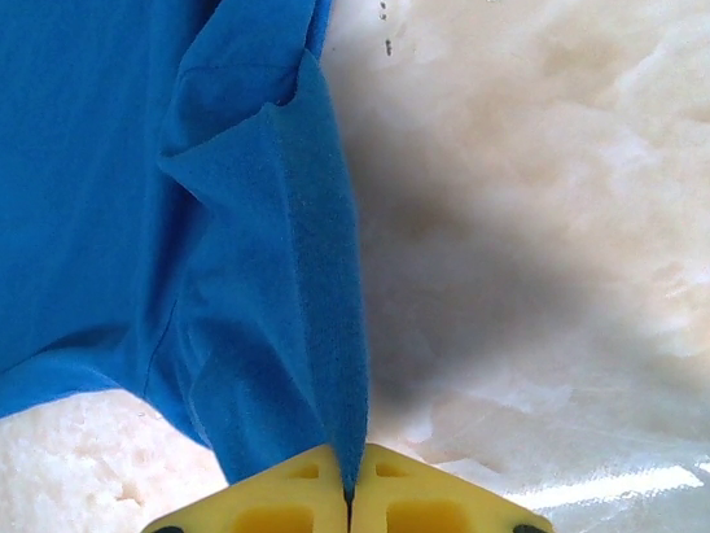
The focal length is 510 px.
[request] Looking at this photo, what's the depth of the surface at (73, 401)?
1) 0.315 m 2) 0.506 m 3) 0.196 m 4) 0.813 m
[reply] 1
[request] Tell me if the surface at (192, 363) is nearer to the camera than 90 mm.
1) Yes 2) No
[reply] 2
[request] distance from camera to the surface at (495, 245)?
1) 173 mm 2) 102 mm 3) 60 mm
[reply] 1
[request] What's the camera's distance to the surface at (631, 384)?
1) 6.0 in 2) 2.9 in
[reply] 1
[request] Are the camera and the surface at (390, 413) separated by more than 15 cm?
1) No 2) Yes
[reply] 2
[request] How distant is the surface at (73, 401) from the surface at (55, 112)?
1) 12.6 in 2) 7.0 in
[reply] 2
